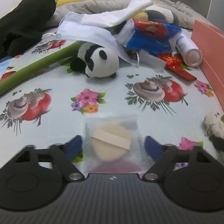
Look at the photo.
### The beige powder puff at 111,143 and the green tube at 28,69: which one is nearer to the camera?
beige powder puff

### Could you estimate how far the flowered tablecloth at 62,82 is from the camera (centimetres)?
23.7

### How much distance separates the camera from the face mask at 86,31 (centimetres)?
21.2

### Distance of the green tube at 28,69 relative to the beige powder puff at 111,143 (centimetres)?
24.5

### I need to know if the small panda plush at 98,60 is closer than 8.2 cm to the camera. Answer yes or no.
no

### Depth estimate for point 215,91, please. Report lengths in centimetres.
22.5

